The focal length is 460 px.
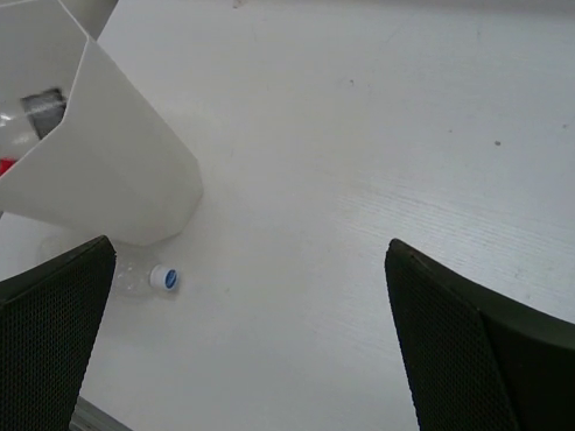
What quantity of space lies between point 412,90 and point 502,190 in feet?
0.573

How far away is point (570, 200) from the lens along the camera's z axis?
1.648 ft

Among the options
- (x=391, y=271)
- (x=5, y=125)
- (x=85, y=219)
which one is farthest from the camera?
(x=5, y=125)

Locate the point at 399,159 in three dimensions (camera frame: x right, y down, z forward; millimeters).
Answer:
(140, -71, 577)

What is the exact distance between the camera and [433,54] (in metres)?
0.609

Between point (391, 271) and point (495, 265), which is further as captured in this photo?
point (495, 265)

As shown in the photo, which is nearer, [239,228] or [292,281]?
[292,281]

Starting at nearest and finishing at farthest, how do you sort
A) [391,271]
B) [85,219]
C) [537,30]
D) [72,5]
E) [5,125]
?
[391,271], [85,219], [5,125], [537,30], [72,5]

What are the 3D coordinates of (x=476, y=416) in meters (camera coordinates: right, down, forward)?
(0.036, 0.038, 0.089)

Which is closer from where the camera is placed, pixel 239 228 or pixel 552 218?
pixel 552 218

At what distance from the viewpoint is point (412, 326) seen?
126 mm

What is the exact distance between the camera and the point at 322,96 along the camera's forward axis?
64.0 centimetres

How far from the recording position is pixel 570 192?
0.505 meters

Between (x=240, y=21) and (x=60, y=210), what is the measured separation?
448mm

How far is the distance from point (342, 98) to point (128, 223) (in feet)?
1.077

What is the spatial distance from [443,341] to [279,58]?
25.18 inches

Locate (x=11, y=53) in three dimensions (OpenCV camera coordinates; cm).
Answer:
(-30.7, -18.0, 48.3)

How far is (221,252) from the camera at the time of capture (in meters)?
0.609

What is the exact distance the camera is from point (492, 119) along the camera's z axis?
0.556 meters

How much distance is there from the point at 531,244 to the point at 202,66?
53.3cm

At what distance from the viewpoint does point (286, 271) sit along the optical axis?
1.881ft

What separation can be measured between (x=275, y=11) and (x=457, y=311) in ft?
2.336

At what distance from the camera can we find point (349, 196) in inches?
22.85
